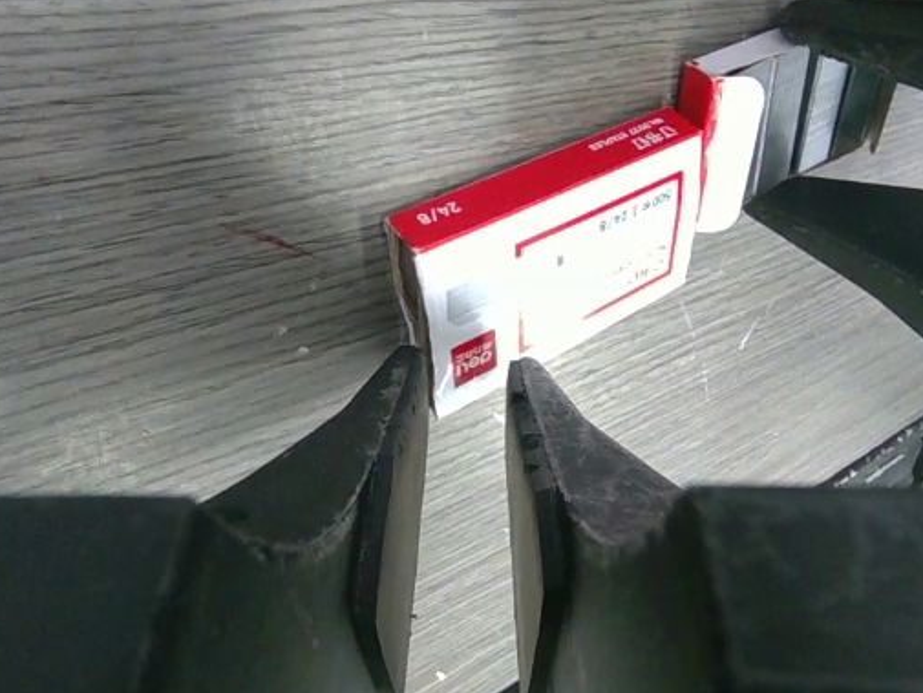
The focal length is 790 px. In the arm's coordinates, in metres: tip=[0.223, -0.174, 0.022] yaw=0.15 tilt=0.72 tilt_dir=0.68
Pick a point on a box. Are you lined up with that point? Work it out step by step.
Box: at (545, 249)
Going straight down, the gripper lands at: (459, 368)
Gap right in the image: about 0.018 m
Gap up in the image: about 0.021 m
Image right, in the arm's axes = (cos(yaw), sin(yaw)) = (cos(0.15), sin(0.15)) = (0.989, 0.149)
Image up, in the arm's axes = (-sin(yaw), cos(yaw)) = (-0.149, 0.989)
Move = gap right * image right + gap up * image up = 0.018 * (0.989, 0.149) + 0.021 * (-0.149, 0.989) = (0.015, 0.023) m
Target = tip + move = (0.223, -0.174) + (0.015, 0.023) = (0.238, -0.151) m
Length of the move = sqrt(0.015^2 + 0.023^2) = 0.027 m
Lined up (within 0.02 m)? 0.027 >= 0.02, so no
